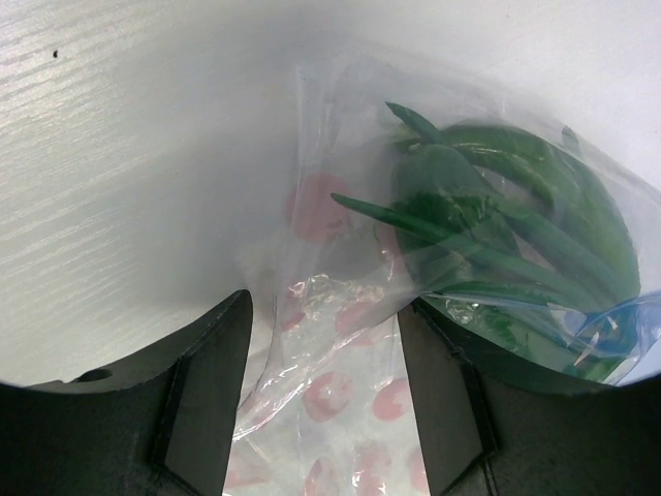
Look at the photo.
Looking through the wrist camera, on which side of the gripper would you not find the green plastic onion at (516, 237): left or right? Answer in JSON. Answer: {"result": "left"}
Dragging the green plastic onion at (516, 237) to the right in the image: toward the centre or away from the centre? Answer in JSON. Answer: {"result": "away from the centre"}
